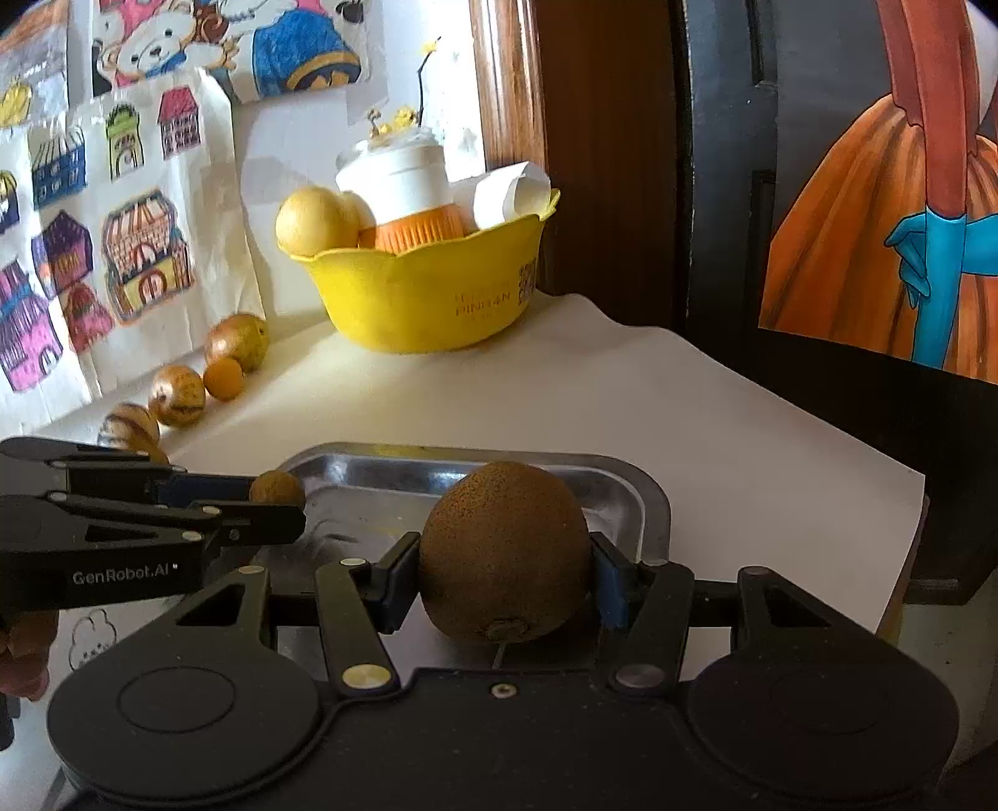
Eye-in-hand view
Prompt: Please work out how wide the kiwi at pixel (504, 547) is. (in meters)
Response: I'd estimate 0.045 meters.

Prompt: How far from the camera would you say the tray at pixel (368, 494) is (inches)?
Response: 8.9 inches or so.

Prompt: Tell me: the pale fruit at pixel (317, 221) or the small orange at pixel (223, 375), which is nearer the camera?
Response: The pale fruit, I think.

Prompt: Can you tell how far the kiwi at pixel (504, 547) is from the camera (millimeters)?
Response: About 112 millimeters.

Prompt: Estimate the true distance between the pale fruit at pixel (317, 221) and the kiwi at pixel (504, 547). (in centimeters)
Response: Estimated: 25.1 centimeters.

